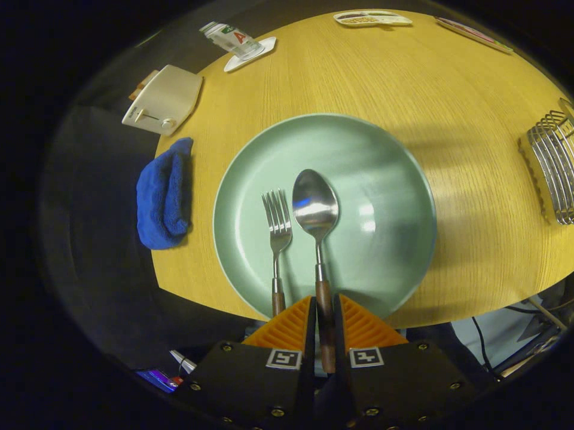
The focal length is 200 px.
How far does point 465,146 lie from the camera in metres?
0.10

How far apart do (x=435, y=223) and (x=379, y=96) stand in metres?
0.15

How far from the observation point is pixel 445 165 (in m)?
0.11

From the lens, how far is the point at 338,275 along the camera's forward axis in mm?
143

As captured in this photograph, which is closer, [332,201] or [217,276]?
[332,201]

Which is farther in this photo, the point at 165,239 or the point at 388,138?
the point at 165,239

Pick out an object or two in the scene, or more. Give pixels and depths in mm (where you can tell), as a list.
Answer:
- pale green round plate (393, 179): 118 mm
- wooden-handled steel fork (278, 227): 172 mm
- yellow wooden table (477, 119)
- wire cutlery holder (570, 170)
- steel spoon (315, 206): 151 mm

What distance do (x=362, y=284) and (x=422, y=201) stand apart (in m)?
0.08

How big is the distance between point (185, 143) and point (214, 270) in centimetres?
24.1

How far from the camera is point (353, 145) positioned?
136 mm

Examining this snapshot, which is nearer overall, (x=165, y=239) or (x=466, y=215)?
(x=466, y=215)

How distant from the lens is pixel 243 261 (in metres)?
0.19

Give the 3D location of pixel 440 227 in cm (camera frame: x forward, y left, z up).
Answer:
(10.9, -10.9, -0.9)

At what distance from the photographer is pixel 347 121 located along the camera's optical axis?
0.405ft

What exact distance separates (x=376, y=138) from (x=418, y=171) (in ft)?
0.13

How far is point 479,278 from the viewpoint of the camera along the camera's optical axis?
84 millimetres

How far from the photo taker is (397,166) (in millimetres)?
112

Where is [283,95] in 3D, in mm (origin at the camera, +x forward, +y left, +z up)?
(204, 14, 171)
